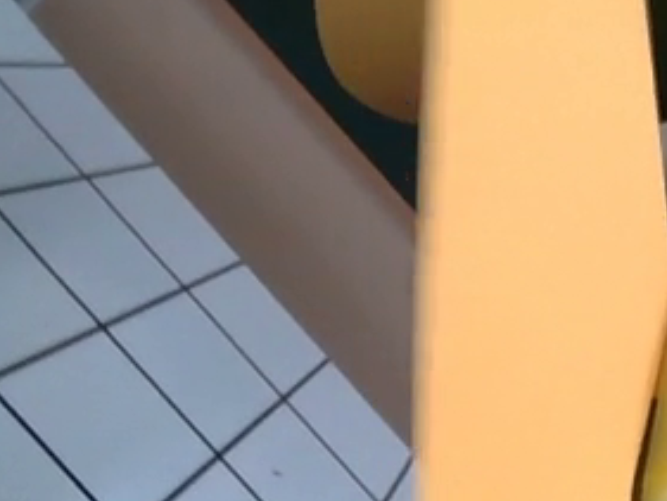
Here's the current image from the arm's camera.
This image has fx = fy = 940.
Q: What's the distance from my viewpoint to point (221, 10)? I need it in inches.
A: 31 inches.
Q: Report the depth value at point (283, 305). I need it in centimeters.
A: 75 centimeters.
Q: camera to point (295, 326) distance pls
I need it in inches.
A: 29 inches.
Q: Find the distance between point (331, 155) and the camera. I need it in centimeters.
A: 78 centimeters.
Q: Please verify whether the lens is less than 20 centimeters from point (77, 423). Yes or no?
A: No.
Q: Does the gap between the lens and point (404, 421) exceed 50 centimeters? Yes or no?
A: Yes.
